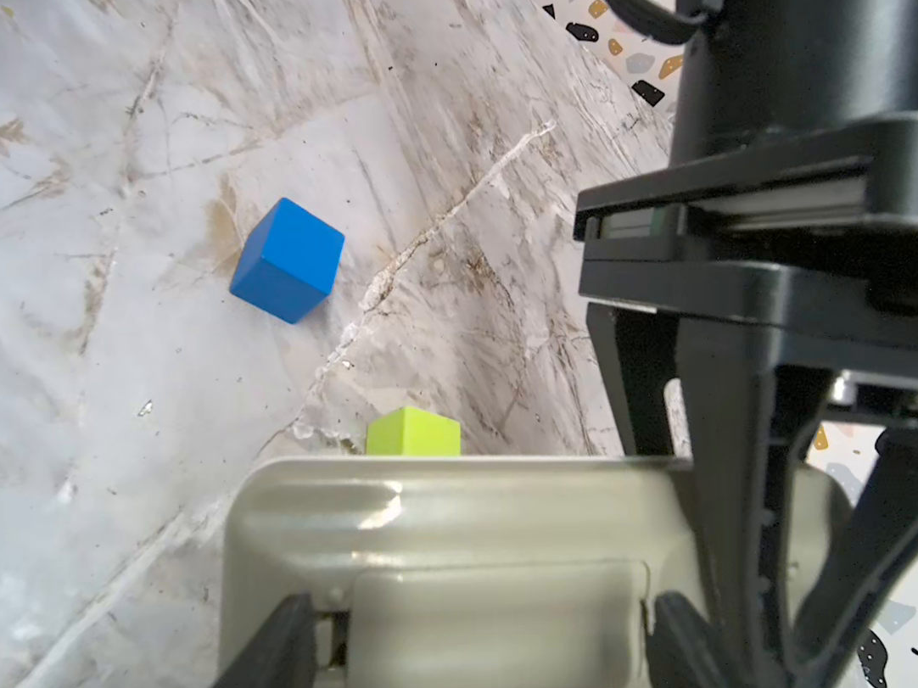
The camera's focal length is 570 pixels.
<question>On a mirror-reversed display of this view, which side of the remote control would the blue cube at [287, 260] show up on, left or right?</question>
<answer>Right.</answer>
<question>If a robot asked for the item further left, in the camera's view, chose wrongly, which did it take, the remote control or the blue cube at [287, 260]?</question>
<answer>The remote control.</answer>
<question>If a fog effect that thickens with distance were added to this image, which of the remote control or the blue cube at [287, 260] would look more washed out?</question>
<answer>The blue cube.</answer>
